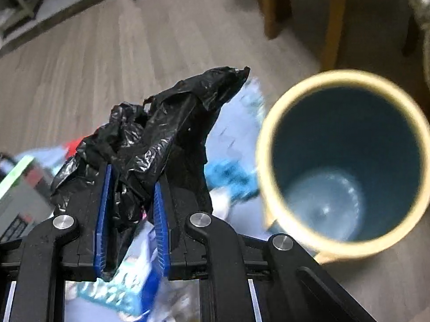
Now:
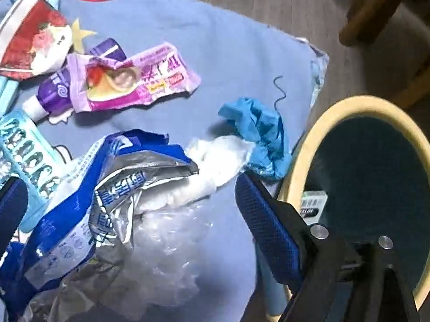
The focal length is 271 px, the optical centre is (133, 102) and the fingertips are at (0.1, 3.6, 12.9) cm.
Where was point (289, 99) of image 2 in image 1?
[238, 139]
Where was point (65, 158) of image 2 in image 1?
[134, 260]
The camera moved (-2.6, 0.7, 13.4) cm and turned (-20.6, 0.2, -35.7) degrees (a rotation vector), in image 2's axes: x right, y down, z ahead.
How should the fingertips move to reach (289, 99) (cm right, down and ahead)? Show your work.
Same point in image 1: (238, 139)
Lens distortion: too large to triangulate
Depth by eye ≈ 23.2 cm
Right of the camera ≈ 15.2 cm
Down from the camera ≈ -0.3 cm
Offset = (right, down, depth) − fingertips = (15.2, -0.3, 23.2) − (0.1, 3.6, 12.9) = (15.1, -3.9, 10.3) cm
Would the fingertips close on that exact spot? no
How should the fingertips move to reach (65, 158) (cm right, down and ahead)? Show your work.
Same point in image 1: (134, 260)
Lens distortion: too large to triangulate
Depth by eye ≈ 23.0 cm
Right of the camera ≈ -5.9 cm
Down from the camera ≈ 4.9 cm
Offset = (right, down, depth) − fingertips = (-5.9, 4.9, 23.0) − (0.1, 3.6, 12.9) = (-6.0, 1.3, 10.1) cm
Would the fingertips close on that exact spot? no
